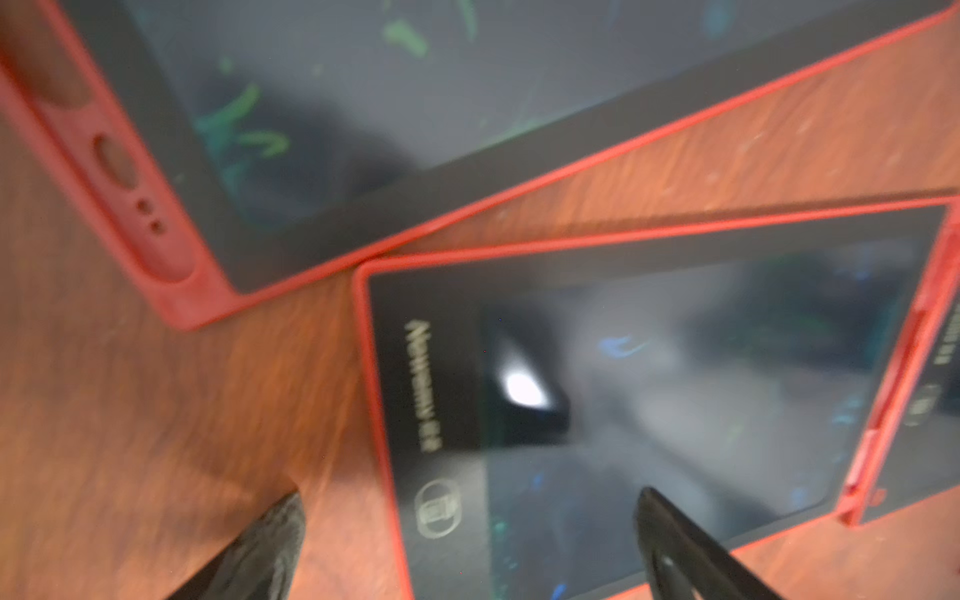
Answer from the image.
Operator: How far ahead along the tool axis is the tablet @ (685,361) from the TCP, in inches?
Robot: 1.3 inches in the pointing direction.
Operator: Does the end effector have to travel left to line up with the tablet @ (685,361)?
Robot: No
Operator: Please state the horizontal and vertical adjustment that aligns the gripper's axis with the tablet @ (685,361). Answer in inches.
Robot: Shift 2.9 inches to the right and 0.8 inches up.
